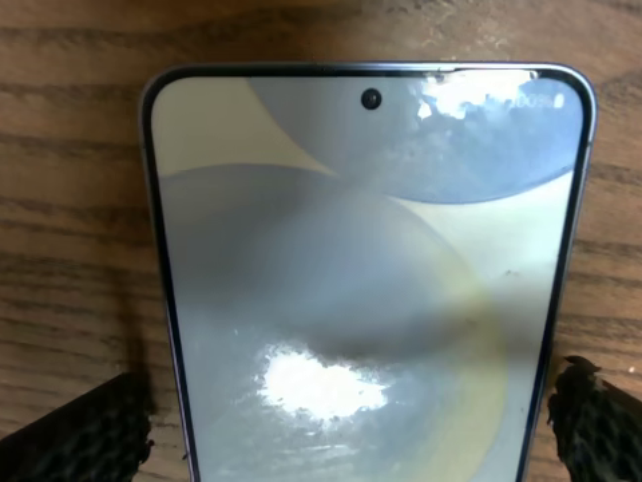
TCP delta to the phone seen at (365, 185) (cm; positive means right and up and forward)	0.6, 4.7, 0.5
